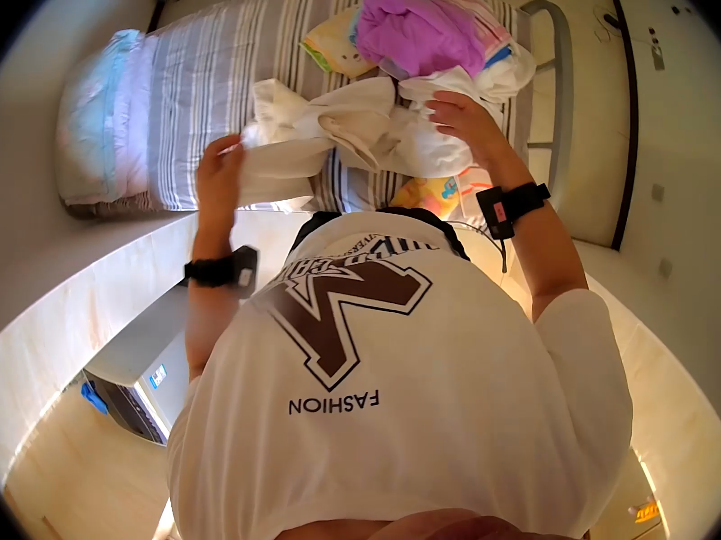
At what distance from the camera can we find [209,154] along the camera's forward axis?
0.29 metres

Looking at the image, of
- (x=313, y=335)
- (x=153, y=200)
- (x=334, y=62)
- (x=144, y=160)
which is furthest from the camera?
(x=153, y=200)

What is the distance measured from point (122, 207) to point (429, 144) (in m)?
1.14

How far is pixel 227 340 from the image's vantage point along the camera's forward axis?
0.23 meters

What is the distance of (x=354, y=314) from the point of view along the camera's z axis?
214 millimetres

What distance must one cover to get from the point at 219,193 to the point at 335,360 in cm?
24.2

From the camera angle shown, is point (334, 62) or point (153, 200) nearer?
point (334, 62)

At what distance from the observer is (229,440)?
161mm

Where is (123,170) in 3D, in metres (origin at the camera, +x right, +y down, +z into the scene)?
(-0.867, -0.373, 0.680)

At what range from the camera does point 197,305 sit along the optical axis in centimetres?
31.0

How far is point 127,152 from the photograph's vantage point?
2.137 feet

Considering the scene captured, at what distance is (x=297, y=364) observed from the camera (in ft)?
0.64

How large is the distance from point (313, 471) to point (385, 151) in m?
0.73

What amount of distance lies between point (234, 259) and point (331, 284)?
16.3cm

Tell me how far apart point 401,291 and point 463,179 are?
2.220 feet

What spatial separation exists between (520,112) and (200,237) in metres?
0.84

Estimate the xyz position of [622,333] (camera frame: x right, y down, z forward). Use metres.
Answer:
(0.611, 0.141, 0.412)

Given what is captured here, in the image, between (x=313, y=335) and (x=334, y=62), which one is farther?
(x=334, y=62)

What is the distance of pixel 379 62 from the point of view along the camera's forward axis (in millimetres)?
574

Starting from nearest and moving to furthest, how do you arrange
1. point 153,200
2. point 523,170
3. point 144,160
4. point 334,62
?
point 523,170
point 334,62
point 144,160
point 153,200

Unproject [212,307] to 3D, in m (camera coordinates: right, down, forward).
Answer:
(-0.192, 0.047, 0.320)

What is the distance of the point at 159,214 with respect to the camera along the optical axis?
0.85 meters
